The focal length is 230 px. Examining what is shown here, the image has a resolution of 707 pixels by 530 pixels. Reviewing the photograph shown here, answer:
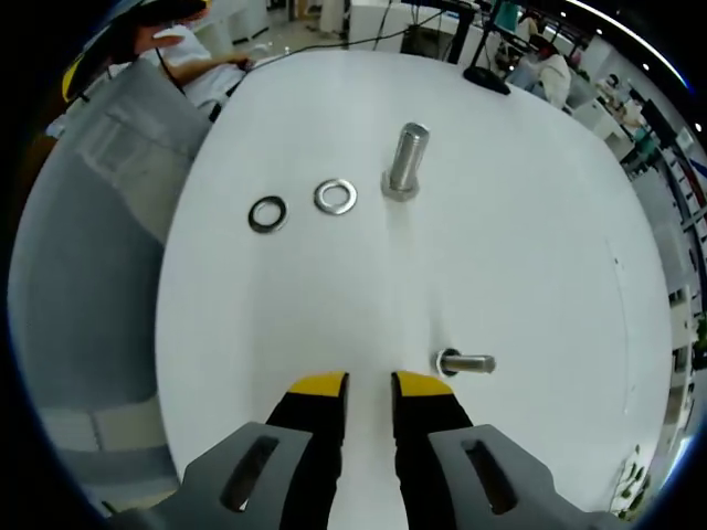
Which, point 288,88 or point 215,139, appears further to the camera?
point 288,88

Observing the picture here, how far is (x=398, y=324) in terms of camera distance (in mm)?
156

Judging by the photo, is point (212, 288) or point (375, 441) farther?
point (212, 288)

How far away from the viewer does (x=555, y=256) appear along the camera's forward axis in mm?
187

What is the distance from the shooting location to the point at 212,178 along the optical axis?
18.8 centimetres

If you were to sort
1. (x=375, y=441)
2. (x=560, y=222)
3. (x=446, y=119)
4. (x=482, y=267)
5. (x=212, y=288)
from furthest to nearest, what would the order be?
(x=446, y=119) > (x=560, y=222) > (x=482, y=267) > (x=212, y=288) > (x=375, y=441)

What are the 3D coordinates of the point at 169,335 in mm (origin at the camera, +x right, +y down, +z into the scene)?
(-157, 53, 137)

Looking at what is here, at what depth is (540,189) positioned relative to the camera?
0.717ft

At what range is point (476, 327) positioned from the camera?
0.159 meters

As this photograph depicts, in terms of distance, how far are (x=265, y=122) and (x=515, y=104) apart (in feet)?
1.504

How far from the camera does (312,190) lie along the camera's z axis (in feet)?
0.615

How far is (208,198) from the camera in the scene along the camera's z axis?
0.180 meters

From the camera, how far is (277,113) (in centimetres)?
22.6

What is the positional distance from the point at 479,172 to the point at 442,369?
19.8 centimetres

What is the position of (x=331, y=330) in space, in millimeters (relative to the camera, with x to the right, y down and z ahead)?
(-20, 41, 152)

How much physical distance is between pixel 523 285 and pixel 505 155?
0.571 feet

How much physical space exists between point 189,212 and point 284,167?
0.338ft
